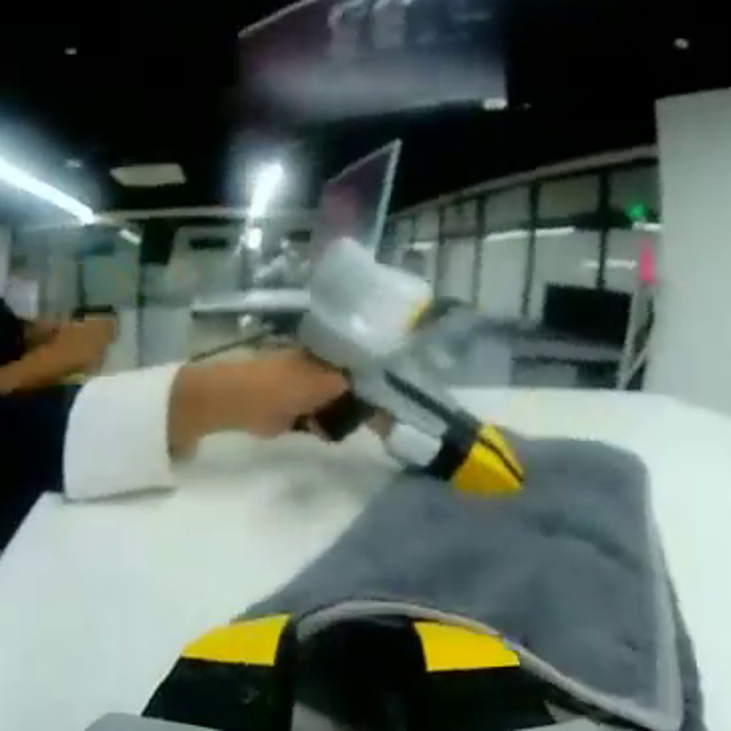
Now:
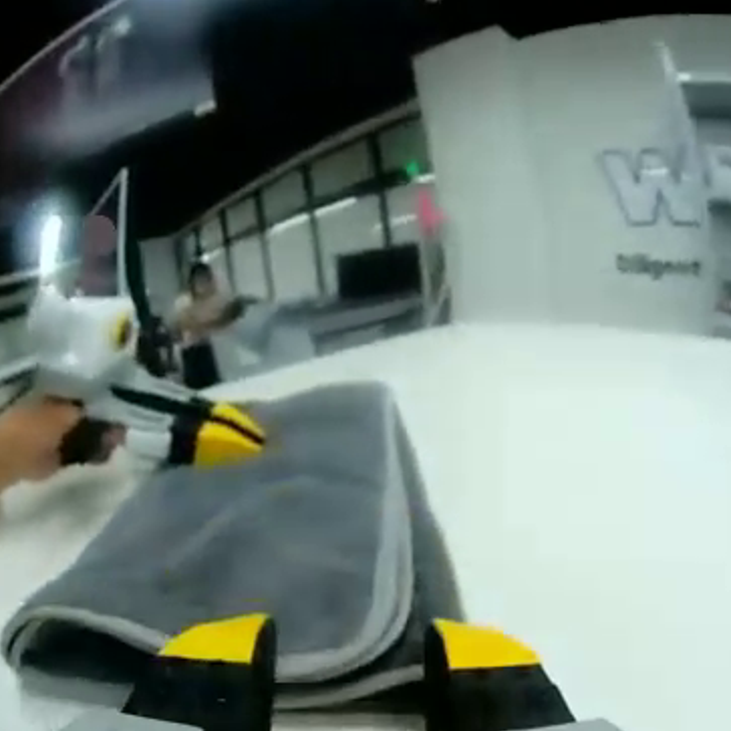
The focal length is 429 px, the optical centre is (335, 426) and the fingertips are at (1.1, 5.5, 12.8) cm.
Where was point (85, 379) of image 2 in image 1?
[365, 352]
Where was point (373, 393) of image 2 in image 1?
[634, 466]
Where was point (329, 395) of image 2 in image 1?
[588, 452]
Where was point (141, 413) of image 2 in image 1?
[415, 410]
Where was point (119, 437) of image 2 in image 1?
[381, 426]
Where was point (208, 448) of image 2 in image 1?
[474, 470]
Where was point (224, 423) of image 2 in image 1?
[491, 449]
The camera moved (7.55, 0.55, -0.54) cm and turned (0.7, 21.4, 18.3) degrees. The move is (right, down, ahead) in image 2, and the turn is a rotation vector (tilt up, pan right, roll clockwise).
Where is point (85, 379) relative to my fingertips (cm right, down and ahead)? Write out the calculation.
Same point in image 1: (365, 352)
Lens distortion: too large to triangulate
Depth: about 25.4 cm
Right of the camera: about -17.0 cm
Down from the camera: about -3.2 cm
Offset = (right, down, depth) - fingertips = (-17.0, -3.2, 25.4) - (1.1, 5.5, 12.8) = (-18.1, -8.7, 12.6) cm
Between the fingers? no
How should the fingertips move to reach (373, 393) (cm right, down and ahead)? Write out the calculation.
Same point in image 1: (634, 466)
Lens distortion: too large to triangulate
Depth: about 34.5 cm
Right of the camera = (x - centre x) * depth / focal length = (373 - 335) * 34.5 / 429 = 3.1 cm
Down from the camera = (y - centre y) * depth / focal length = (393 - 426) * 34.5 / 429 = -2.7 cm
Offset = (right, down, depth) - fingertips = (3.1, -2.7, 34.5) - (1.1, 5.5, 12.8) = (2.0, -8.2, 21.7) cm
Between the fingers? no
